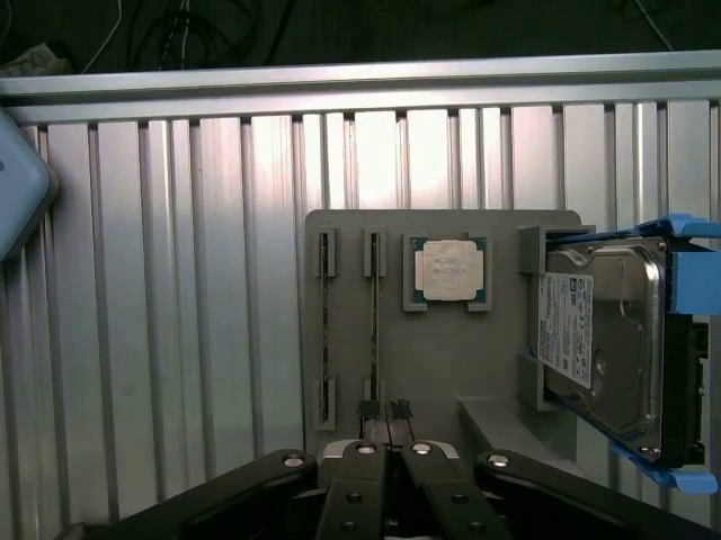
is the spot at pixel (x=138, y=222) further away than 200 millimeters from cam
Yes

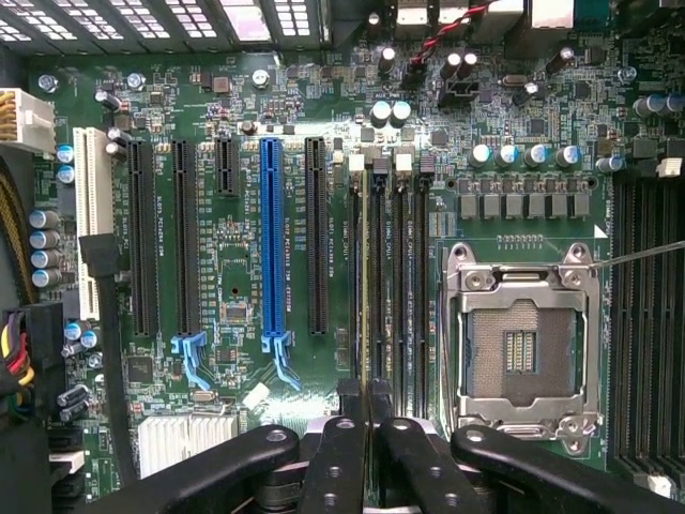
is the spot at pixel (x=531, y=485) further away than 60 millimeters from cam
Yes

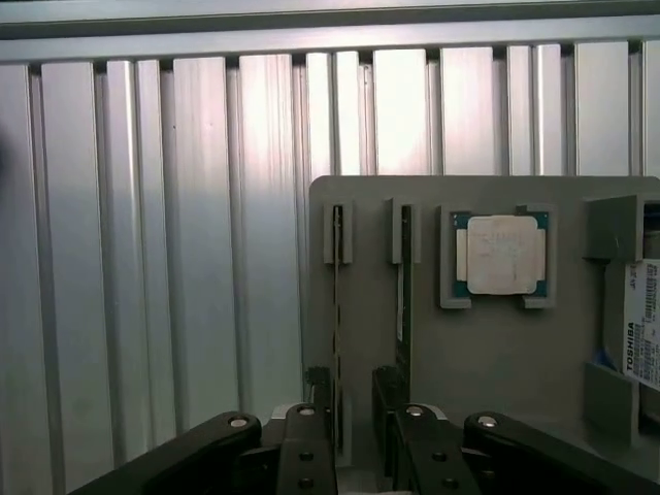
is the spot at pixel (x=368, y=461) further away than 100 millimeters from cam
Yes

